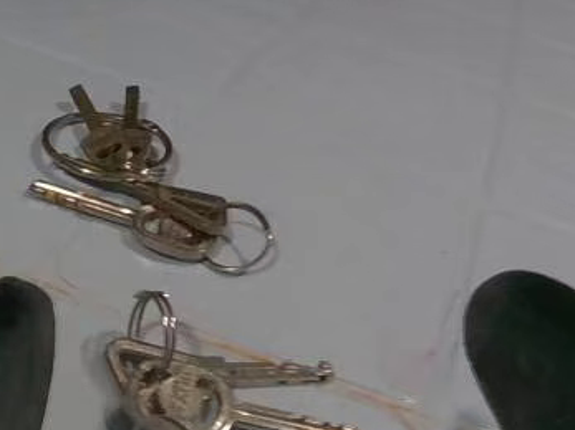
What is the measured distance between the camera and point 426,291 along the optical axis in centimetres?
20.0

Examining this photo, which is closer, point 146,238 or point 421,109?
point 146,238

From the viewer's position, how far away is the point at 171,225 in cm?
18.4

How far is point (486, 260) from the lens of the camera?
22.1 centimetres

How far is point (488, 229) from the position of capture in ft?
0.777

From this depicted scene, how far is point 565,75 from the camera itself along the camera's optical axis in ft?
1.291

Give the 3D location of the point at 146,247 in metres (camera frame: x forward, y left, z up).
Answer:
(0.177, 0.038, -0.009)

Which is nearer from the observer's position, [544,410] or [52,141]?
[544,410]

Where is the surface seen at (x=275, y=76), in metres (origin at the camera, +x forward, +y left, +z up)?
(0.280, 0.006, 0.056)

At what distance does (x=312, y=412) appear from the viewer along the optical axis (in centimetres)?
15.3

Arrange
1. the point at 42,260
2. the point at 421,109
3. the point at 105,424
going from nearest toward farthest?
the point at 105,424, the point at 42,260, the point at 421,109

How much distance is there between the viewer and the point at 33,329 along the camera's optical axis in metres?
0.087

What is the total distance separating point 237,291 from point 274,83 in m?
0.124

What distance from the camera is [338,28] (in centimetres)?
34.9

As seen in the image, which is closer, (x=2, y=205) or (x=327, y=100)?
(x=2, y=205)

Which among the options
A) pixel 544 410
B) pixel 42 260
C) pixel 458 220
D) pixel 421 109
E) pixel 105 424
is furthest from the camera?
pixel 421 109

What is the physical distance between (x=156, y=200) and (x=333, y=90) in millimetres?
122

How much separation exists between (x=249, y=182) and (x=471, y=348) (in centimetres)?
11.7

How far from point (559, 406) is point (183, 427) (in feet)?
0.260

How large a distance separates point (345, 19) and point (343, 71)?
69mm

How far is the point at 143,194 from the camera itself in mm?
190

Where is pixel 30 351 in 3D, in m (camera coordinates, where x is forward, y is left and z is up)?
(0.083, 0.033, -0.018)

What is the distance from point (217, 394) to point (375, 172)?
12.0cm
